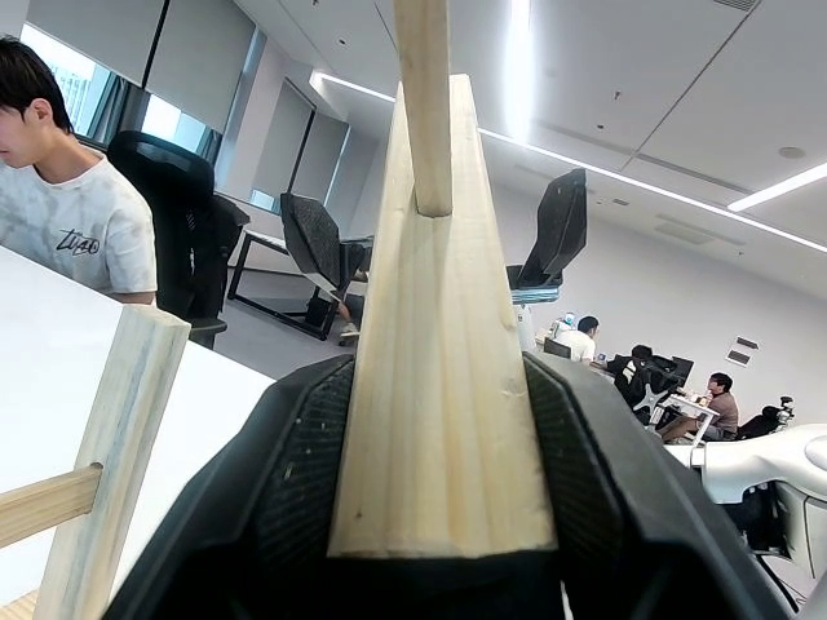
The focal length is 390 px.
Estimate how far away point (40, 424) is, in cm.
42.8
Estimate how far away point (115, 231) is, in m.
0.964
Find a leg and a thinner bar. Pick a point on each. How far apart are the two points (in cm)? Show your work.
Leg: at (441, 389), depth ≈ 8.5 cm
Thinner bar: at (424, 103), depth ≈ 9.1 cm
Difference across the image ≈ 6.5 cm
Depth difference = 9.1 − 8.5 = 0.6 cm
Total distance = √(difference across the image² + depth difference²) = √(6.5² + 0.6²) = 6.5 cm
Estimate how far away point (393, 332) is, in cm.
9.6
